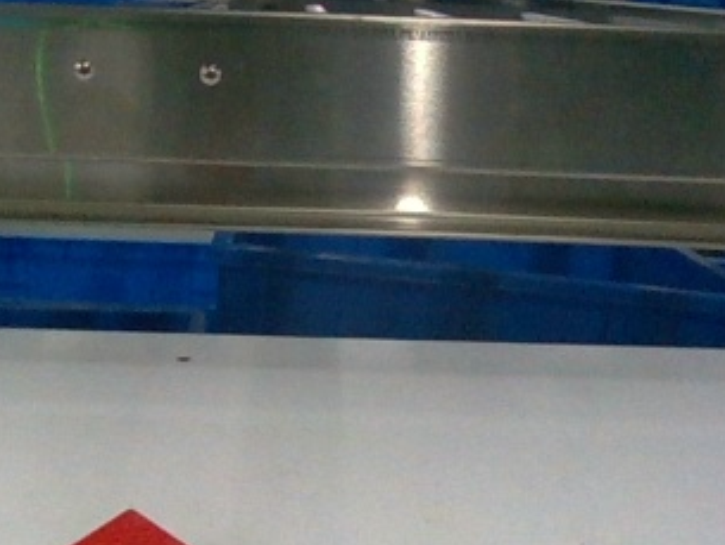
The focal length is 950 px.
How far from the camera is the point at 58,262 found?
4.594 ft

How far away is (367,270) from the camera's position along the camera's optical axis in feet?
2.548

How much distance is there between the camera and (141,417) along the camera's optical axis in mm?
446

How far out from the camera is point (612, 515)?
406 millimetres

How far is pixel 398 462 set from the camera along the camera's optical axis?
42.9 centimetres

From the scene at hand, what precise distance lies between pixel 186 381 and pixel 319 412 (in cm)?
7.2

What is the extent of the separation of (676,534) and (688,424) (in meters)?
0.090

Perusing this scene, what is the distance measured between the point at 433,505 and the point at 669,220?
0.182 metres

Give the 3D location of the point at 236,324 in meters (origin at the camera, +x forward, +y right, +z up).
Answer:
(0.791, -0.105, -0.045)

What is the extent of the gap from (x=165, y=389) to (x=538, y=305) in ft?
1.379

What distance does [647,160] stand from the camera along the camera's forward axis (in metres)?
0.455

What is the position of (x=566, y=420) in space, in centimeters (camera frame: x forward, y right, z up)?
(47.2, 10.1, -7.3)

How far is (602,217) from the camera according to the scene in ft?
1.530

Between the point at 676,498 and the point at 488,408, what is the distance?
9.8cm

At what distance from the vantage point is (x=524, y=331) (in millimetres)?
810

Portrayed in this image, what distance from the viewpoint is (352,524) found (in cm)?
38.7

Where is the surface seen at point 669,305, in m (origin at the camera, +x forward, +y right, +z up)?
(0.821, 0.258, -0.030)
